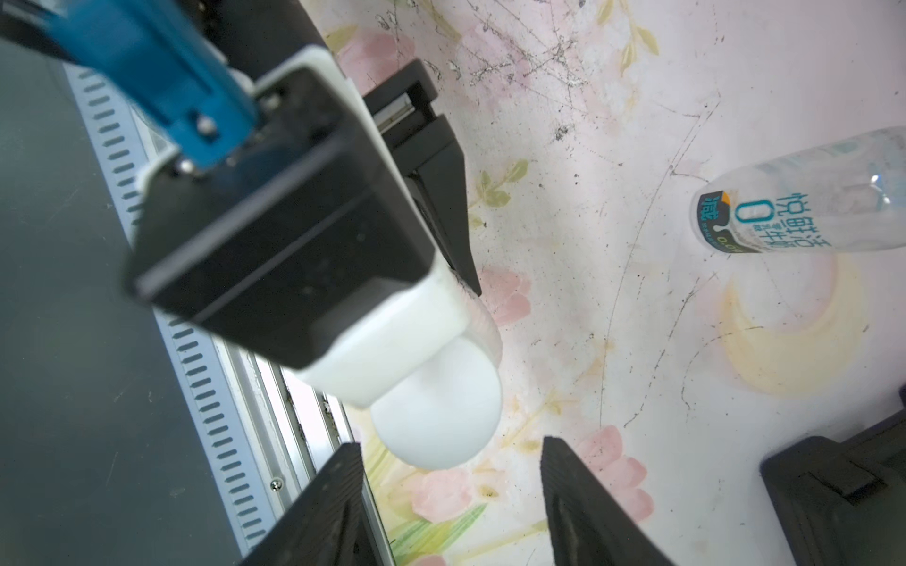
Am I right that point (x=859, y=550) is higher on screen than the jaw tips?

no

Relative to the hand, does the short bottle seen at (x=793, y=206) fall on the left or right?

right

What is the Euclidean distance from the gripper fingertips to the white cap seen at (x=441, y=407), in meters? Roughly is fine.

0.02 meters

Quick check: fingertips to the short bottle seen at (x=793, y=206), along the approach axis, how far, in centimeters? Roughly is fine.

15 centimeters

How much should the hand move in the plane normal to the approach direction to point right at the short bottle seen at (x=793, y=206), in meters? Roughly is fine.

0.23 meters right and 0.03 meters up

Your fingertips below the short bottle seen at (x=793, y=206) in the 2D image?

yes

